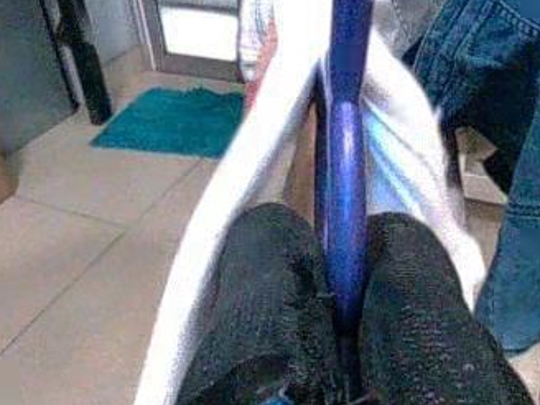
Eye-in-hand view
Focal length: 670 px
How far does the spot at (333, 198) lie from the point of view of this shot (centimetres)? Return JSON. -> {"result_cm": 8.4}
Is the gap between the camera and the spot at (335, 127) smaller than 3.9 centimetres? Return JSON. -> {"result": false}
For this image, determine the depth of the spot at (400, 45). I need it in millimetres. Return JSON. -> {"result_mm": 573}
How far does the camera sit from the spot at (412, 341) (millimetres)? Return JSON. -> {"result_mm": 66}
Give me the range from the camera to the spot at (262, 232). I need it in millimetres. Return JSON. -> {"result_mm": 85}
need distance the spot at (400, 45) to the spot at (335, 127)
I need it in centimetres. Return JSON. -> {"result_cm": 51.3}
